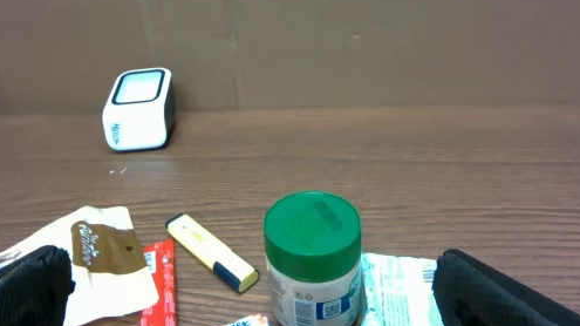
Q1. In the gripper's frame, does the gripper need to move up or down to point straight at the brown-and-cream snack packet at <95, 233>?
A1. Down

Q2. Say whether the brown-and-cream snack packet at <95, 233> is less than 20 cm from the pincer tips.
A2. No

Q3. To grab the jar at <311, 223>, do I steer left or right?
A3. Right

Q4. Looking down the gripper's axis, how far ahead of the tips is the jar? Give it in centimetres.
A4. 13.1 cm

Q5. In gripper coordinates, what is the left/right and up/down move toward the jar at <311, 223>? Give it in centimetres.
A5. 3.7 cm to the right, then 9.1 cm down

